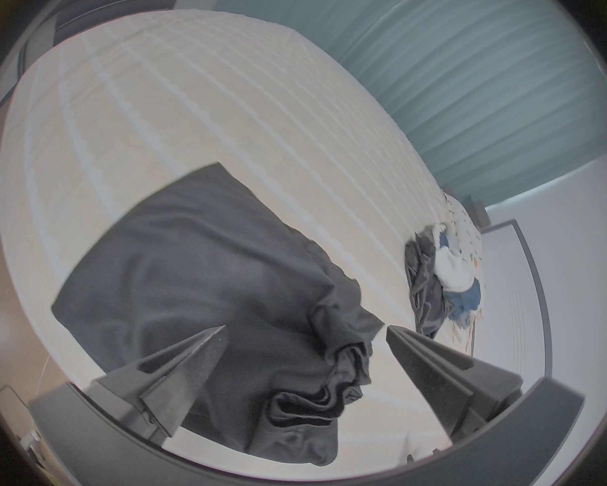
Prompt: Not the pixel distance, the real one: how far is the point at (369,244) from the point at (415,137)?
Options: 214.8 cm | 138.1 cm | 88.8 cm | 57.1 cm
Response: 138.1 cm

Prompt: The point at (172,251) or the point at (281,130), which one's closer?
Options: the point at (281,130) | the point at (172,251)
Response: the point at (172,251)

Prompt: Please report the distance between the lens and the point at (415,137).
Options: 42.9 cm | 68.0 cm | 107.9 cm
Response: 107.9 cm

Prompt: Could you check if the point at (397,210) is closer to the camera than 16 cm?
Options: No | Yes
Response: No

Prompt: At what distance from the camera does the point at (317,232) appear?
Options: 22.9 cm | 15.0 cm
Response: 22.9 cm

